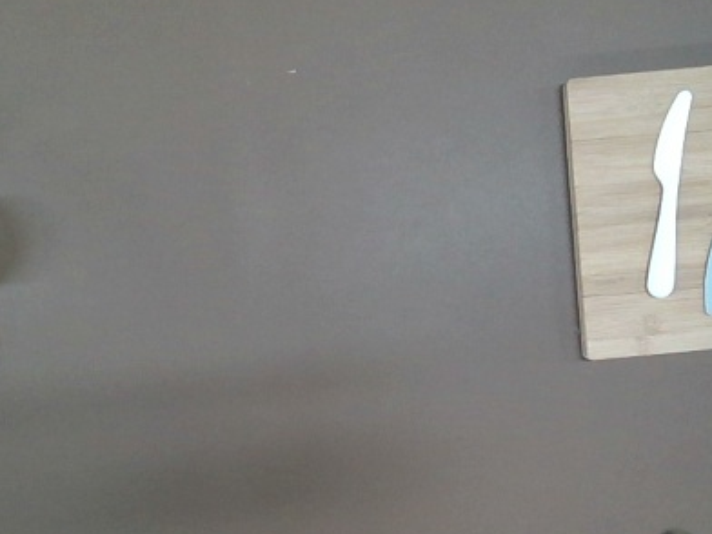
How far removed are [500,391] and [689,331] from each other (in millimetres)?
169

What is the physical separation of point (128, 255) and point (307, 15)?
0.841 feet

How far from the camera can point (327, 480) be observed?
61.3 cm

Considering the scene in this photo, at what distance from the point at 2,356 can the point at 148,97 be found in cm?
26.1

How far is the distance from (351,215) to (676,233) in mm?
277

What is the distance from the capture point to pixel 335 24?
61.6 cm

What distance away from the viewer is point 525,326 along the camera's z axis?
605mm

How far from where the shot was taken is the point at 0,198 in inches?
24.84

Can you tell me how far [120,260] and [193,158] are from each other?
0.11 meters

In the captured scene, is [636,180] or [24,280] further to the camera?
[24,280]

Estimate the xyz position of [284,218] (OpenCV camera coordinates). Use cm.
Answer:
(-6.1, -4.0, 61.7)

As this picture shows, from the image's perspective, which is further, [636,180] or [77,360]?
[77,360]

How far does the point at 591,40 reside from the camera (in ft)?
1.98

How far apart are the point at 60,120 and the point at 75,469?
0.30 meters

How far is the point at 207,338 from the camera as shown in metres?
0.62

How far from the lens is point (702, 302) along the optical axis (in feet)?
1.91

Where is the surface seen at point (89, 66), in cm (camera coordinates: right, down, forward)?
(-22.6, -17.0, 62.7)

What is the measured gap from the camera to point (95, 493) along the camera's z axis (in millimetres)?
624

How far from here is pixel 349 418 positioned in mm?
613

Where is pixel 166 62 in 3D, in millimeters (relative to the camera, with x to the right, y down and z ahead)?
(-160, -172, 624)
